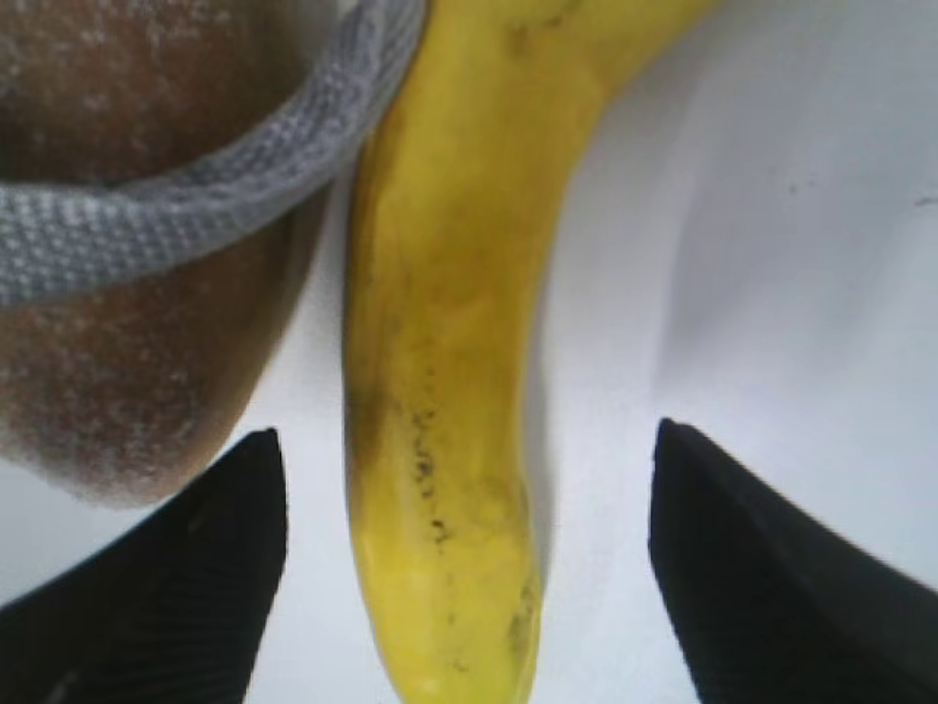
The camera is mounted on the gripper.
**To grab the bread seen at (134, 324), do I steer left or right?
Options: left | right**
left

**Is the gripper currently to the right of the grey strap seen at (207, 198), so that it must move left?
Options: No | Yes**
Yes

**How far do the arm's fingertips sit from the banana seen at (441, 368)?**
0.019m

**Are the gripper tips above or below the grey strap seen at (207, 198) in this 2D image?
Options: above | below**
below

